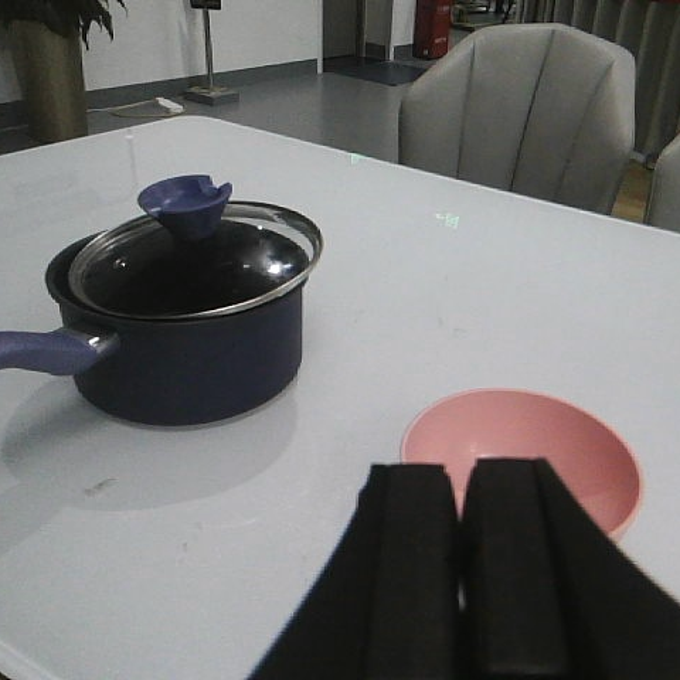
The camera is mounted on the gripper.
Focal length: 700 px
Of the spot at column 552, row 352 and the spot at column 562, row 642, the spot at column 562, row 642 is higher.
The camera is 12.2 in above the table.
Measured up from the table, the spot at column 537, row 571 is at 9.5 in.
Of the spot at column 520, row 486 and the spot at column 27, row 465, the spot at column 520, row 486 is higher.
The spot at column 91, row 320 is 3.3 in above the table.
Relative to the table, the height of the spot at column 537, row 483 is 9.4 in.
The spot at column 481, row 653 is 9.5 in above the table.
